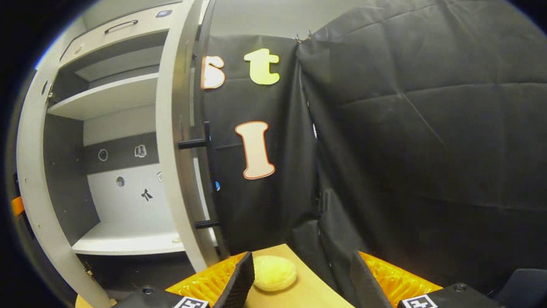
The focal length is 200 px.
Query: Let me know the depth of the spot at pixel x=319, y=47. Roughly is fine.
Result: Approx. 966 mm.
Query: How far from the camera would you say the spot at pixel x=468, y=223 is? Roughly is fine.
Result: Approx. 335 mm.
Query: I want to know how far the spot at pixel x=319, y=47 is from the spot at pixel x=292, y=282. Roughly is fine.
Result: Approx. 1299 mm.
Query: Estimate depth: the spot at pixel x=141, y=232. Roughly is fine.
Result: Approx. 591 mm.
